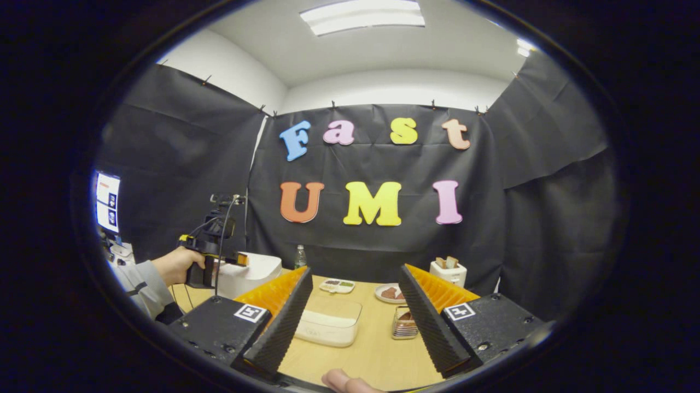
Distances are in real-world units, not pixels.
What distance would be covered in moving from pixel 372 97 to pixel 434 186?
1.352 meters

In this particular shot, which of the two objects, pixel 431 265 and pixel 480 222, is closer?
pixel 431 265

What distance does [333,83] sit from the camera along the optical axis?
1886 mm

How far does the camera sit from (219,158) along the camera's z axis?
1.010m

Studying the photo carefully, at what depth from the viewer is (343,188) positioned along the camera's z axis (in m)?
1.131

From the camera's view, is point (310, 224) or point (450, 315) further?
point (310, 224)

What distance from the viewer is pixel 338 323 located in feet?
1.368

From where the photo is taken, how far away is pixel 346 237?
3.476 feet

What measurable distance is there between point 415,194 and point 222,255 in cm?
104.8

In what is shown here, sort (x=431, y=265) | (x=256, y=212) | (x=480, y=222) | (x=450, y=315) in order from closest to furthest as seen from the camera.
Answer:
1. (x=450, y=315)
2. (x=431, y=265)
3. (x=480, y=222)
4. (x=256, y=212)

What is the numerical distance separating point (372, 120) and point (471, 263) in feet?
4.500

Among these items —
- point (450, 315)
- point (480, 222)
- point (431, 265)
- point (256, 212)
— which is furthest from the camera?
point (256, 212)

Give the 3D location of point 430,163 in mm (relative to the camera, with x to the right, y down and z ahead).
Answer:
(531, -277, 1084)

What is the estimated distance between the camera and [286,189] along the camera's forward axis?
117.2 centimetres

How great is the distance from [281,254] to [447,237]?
3.544ft

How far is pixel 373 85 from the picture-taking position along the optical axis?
1694mm

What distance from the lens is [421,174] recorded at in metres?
1.083

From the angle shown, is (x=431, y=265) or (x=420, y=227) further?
(x=420, y=227)

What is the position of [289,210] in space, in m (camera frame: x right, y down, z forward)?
(-0.425, 0.089, 1.131)

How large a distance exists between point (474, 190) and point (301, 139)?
134.2cm

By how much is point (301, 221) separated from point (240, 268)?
2.255 feet

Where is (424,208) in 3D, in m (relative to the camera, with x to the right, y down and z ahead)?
(0.445, 0.062, 1.022)

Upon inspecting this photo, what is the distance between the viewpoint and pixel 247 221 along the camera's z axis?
1.129 m
